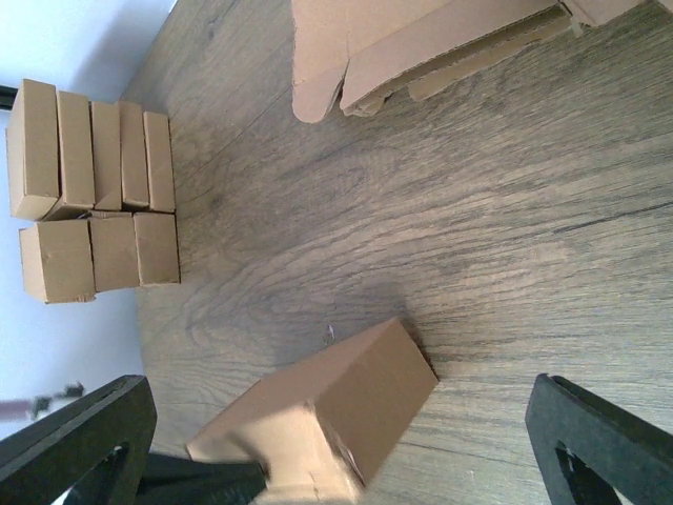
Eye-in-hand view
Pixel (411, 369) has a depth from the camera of 25.8 centimeters.
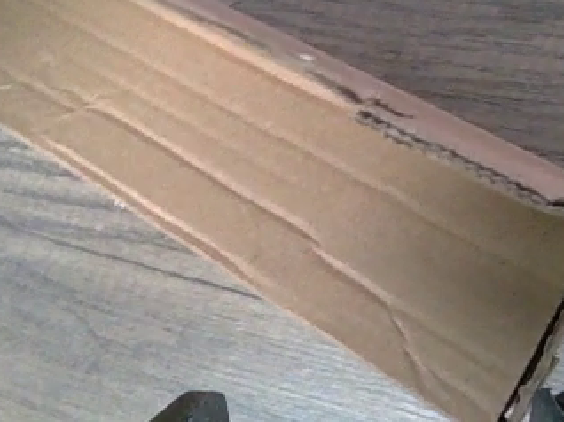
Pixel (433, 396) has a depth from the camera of 13.0 centimeters.
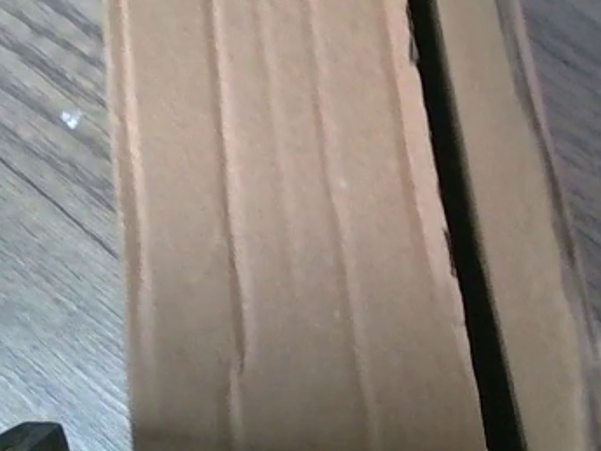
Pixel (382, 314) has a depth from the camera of 8.8 centimeters.
